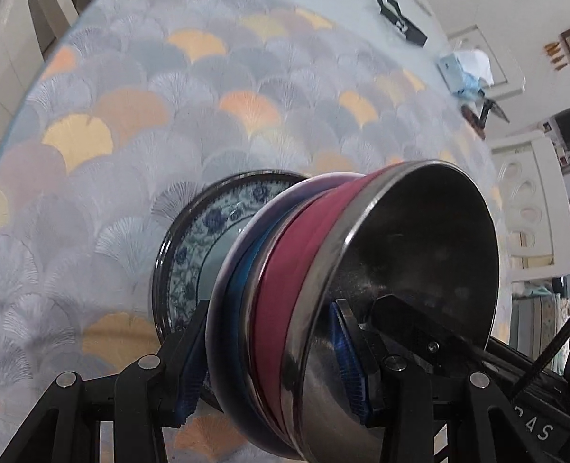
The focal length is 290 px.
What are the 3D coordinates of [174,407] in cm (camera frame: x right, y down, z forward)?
(-2.8, 4.5, 6.1)

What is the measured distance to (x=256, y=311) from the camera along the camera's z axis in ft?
0.299

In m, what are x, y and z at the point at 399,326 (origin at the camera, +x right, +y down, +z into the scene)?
(0.054, 0.044, 0.124)

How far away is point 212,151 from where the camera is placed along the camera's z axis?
213 mm

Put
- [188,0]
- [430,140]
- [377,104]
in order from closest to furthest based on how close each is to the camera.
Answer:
1. [188,0]
2. [377,104]
3. [430,140]

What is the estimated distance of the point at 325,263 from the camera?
0.072m

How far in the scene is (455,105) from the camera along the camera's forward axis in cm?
51.4

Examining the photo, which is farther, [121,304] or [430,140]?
[430,140]

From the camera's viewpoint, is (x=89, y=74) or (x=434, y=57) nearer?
(x=89, y=74)

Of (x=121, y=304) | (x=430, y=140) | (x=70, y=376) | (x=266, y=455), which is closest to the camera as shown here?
(x=70, y=376)

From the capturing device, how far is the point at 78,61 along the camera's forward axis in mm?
164

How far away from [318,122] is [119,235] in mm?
209

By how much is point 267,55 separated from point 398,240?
0.778ft

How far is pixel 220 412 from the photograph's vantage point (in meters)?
0.175

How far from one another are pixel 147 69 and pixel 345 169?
20.6 centimetres

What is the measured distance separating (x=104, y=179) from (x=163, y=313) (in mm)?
100

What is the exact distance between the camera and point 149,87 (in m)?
0.196

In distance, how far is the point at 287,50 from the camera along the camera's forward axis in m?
0.278

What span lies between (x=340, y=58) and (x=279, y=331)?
35.4cm

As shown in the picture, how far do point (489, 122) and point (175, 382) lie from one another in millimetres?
905

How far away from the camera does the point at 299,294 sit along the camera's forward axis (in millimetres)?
74

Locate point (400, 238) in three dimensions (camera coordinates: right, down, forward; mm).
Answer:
(58, 4, 139)

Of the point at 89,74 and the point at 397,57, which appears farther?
the point at 397,57
